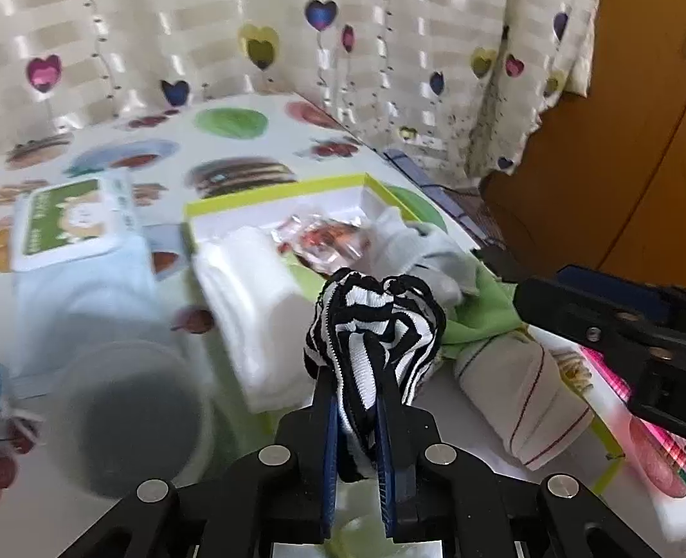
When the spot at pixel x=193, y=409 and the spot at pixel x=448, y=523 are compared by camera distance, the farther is the spot at pixel x=193, y=409.
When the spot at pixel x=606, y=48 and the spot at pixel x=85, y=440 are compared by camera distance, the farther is the spot at pixel x=606, y=48.
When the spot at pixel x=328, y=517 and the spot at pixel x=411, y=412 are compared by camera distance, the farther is the spot at pixel x=411, y=412.
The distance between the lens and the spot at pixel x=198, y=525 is 64 millimeters.
